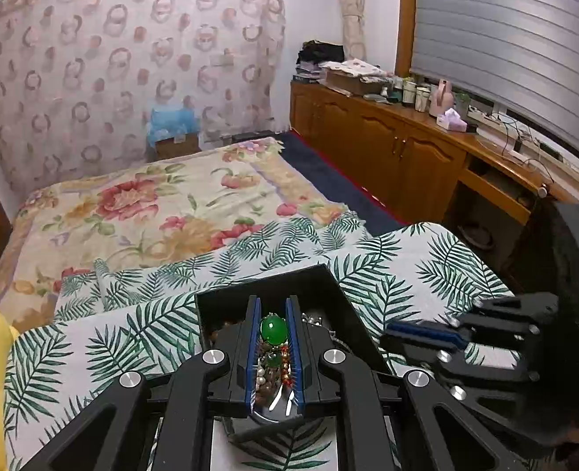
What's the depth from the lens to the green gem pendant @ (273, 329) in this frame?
Approximately 11.2cm.

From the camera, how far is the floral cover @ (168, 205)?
91.3cm from the camera.

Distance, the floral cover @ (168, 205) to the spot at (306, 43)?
I get 173.3cm.

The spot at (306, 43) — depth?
175.1cm from the camera.

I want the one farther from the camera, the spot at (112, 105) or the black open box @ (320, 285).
The farther one is the spot at (112, 105).

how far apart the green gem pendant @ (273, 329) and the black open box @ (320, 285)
Roughly 15.5cm in a straight line.

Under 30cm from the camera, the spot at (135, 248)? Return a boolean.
false

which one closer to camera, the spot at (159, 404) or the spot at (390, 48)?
The spot at (159, 404) is nearer the lens.

